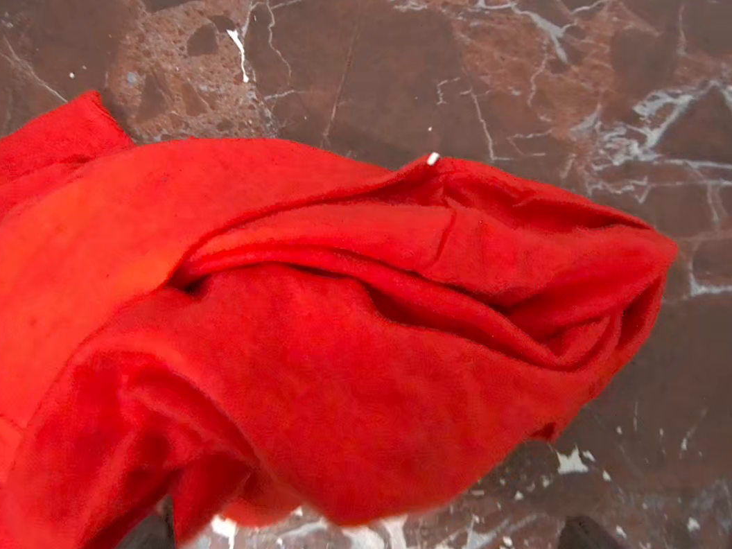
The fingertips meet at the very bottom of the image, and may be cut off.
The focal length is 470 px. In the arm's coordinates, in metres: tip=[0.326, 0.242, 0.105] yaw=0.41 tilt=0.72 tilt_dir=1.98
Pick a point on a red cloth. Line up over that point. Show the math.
Red cloth: at (208, 365)
Going straight down, the gripper lands at: (357, 516)
Gap right in the image ≈ -0.032 m
Gap up in the image ≈ 0.031 m
Image right, in the arm's axes = (cos(yaw), sin(yaw)) = (cos(0.41), sin(0.41)) = (0.917, 0.399)
Image up, in the arm's axes = (-sin(yaw), cos(yaw)) = (-0.399, 0.917)
Move = gap right × image right + gap up × image up = -0.032 × (0.917, 0.399) + 0.031 × (-0.399, 0.917) = (-0.042, 0.016) m
Goal = tip + move = (0.326, 0.242) + (-0.042, 0.016) = (0.284, 0.258) m
Distance to move = √((-0.042)² + 0.016²) = 0.045 m
Lined up before the move (within 0.02 m)? 0.045 ≥ 0.02, so no
